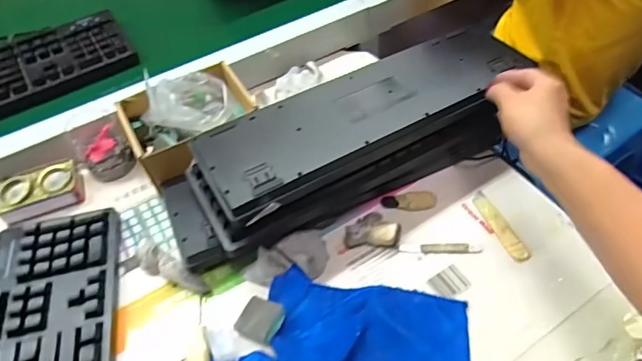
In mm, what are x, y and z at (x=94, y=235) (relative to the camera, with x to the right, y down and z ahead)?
(-267, 65, 590)

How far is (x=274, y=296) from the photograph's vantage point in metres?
0.54

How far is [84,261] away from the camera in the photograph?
57.0 centimetres

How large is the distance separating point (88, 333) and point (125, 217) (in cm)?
16.2

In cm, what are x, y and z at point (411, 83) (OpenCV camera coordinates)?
(11.5, -12.3, 60.4)

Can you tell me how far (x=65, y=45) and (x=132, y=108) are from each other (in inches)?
7.54

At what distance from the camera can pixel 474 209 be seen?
59.8 centimetres

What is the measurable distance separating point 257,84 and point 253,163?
0.26 m

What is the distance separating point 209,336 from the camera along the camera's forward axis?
513 mm

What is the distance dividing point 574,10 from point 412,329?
0.56m

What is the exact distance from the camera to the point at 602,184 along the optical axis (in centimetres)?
38.7

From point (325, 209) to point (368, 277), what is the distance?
95 mm

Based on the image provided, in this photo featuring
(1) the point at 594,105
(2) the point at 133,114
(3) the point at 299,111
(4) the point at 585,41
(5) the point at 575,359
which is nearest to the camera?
(5) the point at 575,359

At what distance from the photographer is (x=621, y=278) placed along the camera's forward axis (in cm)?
38.5

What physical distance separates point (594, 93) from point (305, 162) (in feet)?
1.94

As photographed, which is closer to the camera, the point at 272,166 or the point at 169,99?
the point at 272,166

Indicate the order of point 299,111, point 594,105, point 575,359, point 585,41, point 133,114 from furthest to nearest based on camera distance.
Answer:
point 594,105, point 585,41, point 133,114, point 299,111, point 575,359

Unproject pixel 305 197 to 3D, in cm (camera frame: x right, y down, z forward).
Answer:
(-1.7, 1.8, 53.3)

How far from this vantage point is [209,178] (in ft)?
1.76

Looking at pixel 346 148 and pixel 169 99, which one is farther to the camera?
pixel 169 99

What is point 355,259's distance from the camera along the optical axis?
1.862 ft

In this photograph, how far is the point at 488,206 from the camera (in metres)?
0.60

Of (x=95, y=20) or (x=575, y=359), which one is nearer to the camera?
(x=575, y=359)
